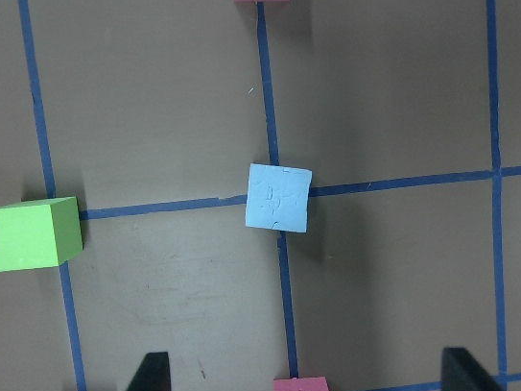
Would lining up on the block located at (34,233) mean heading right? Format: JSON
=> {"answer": false}
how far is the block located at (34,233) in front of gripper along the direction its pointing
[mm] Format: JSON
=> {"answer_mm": 257}
